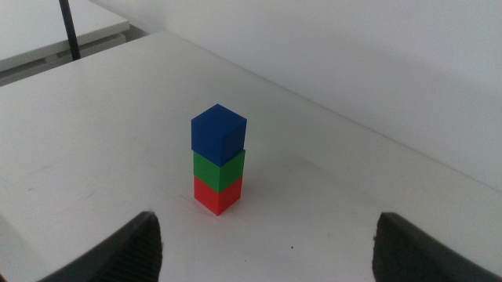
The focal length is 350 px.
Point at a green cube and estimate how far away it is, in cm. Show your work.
Position in the image: (218, 176)
Opposite edges: (194, 172), (242, 170)
Span in pixels = sqrt((242 - 194)^2 + (172 - 170)^2) = 48 px
True span: about 6.8 cm
Depth = focal length * true span / span in pixels = 350 * 6.8 / 48 = 49.6 cm
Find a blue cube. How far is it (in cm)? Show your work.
Position in the image: (218, 125)
Opposite edges: (192, 120), (242, 148)
Span in pixels = sqrt((242 - 192)^2 + (148 - 120)^2) = 57 px
True span: about 7.6 cm
Depth = focal length * true span / span in pixels = 350 * 7.6 / 57 = 46.7 cm
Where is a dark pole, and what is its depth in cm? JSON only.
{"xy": [75, 50], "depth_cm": 87.2}
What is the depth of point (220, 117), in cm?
44.8
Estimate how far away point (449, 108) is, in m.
0.62
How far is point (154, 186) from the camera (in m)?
0.55
